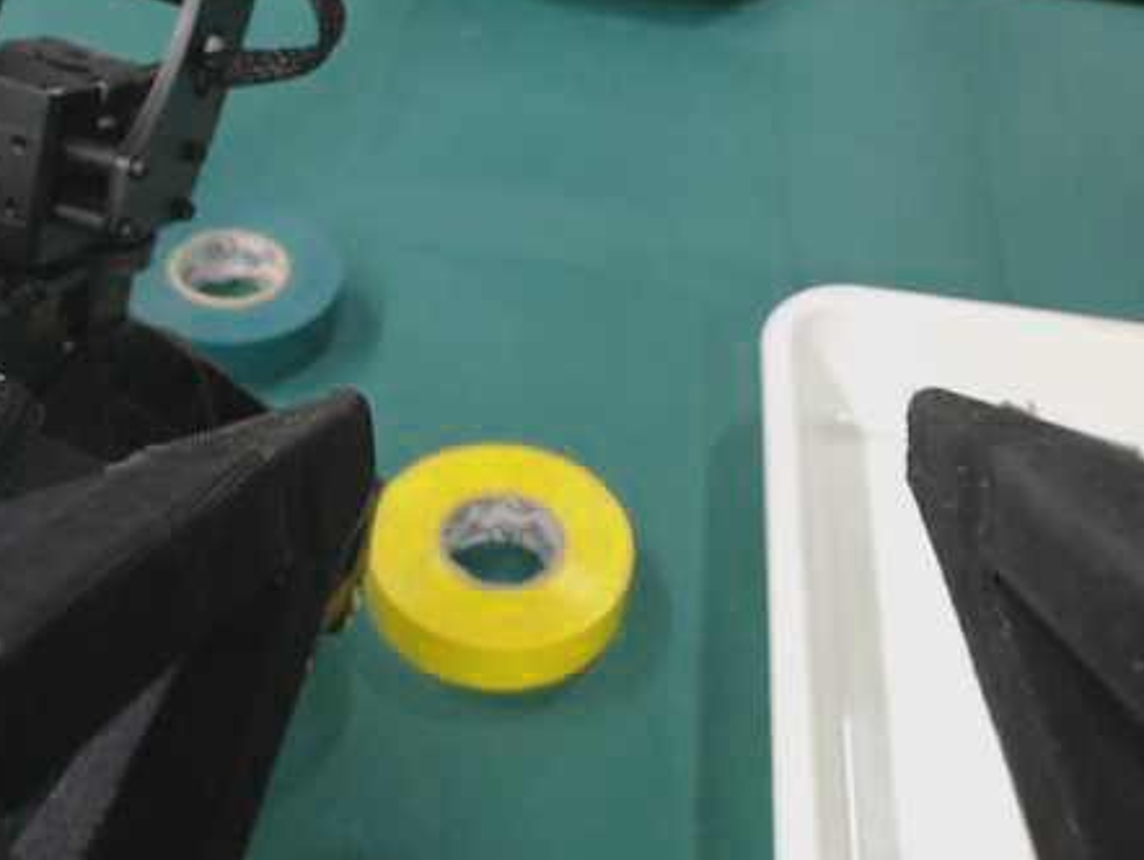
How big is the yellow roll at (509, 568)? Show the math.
Actual size ≈ 6.9 cm
Edge pixels: (372, 558), (630, 577)
Size in the image = √((630 − 372)² + (577 − 558)²) = 259 px
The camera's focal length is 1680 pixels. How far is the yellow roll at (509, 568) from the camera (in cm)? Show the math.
Distance = focal length × actual size / size in the image = 1680 × 6.9 / 259 = 44.8 cm
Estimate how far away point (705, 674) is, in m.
0.454
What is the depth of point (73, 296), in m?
0.353
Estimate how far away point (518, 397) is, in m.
0.523
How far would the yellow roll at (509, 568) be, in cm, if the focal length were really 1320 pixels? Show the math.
Distance = focal length × actual size / size in the image = 1320 × 6.9 / 259 = 35.2 cm
